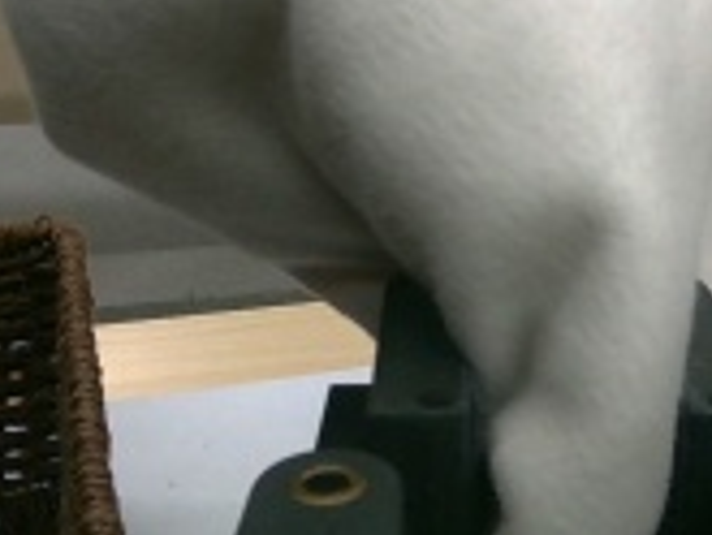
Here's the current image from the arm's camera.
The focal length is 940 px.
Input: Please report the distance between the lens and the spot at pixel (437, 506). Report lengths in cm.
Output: 7.8 cm
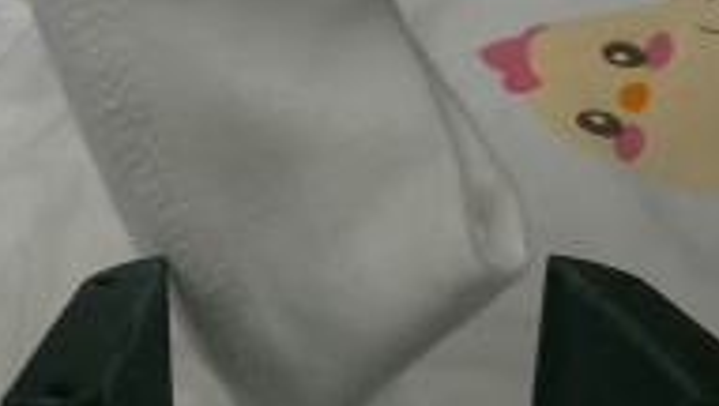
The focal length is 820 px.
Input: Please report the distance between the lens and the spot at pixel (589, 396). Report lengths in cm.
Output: 9.1 cm
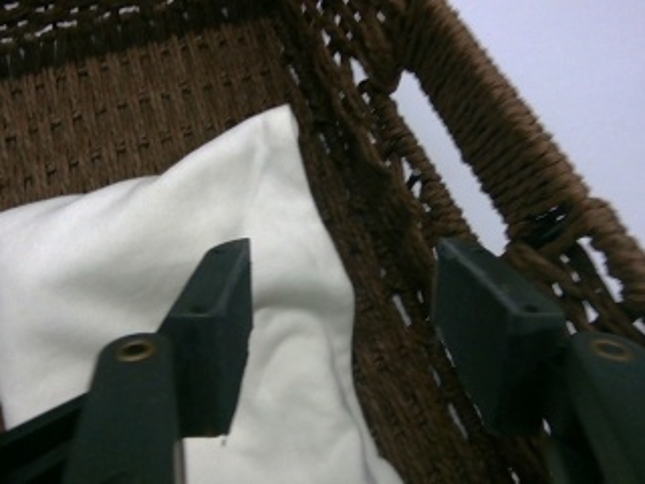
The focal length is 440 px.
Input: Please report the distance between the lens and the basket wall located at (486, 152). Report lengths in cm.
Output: 13.1 cm
